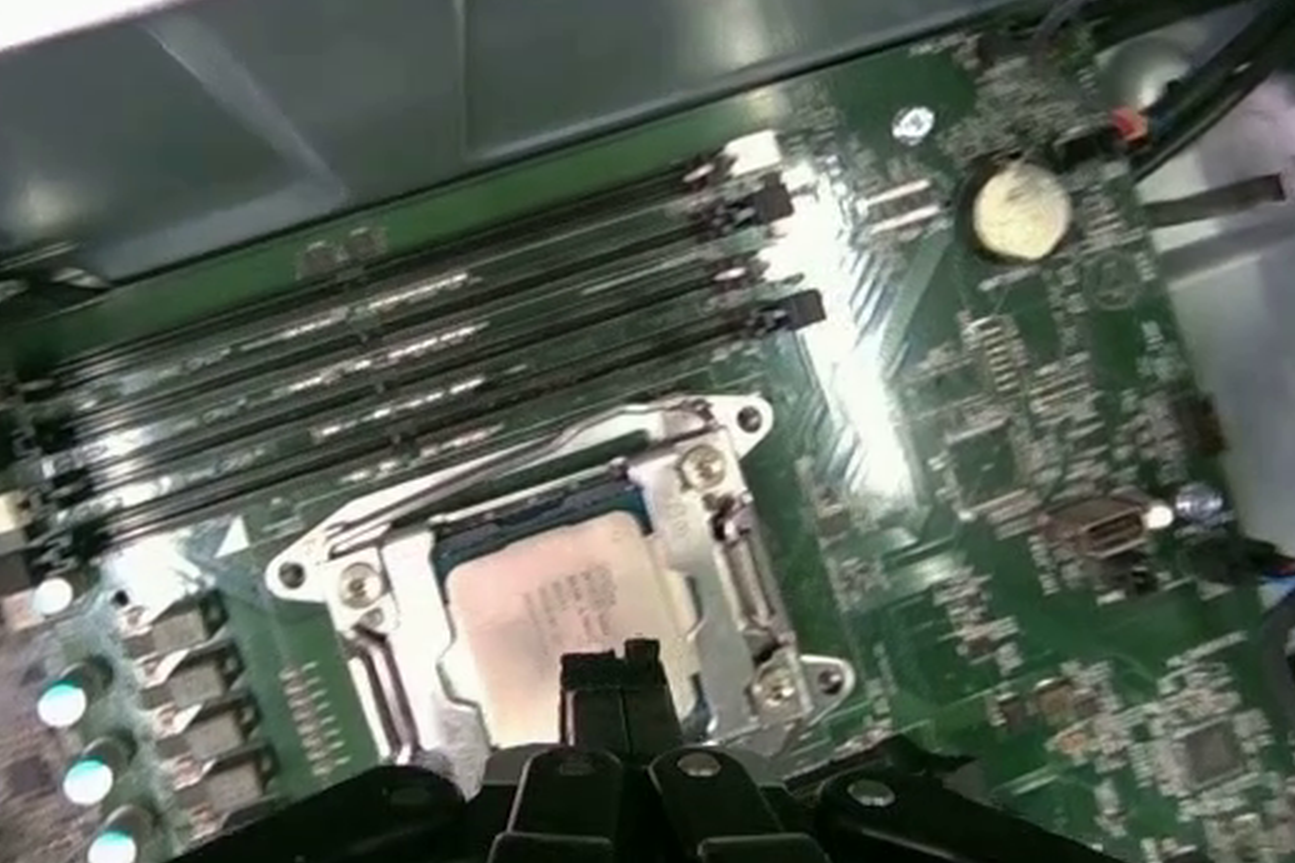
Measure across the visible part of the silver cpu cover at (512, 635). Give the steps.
True size ~ 8.3 cm
Endpoints: (355, 684), (768, 558)
Size in the image = sqrt((768 - 355)**2 + (684 - 558)**2) = 432 px
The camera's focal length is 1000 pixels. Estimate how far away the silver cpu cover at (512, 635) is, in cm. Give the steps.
Depth = focal length * true size / size in the image = 1000 * 8.3 / 432 = 19.2 cm
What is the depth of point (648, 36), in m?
0.136
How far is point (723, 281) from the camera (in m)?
0.195
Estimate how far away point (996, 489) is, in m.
0.205
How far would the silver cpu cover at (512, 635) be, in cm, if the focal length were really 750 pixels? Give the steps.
Depth = focal length * true size / size in the image = 750 * 8.3 / 432 = 14.4 cm
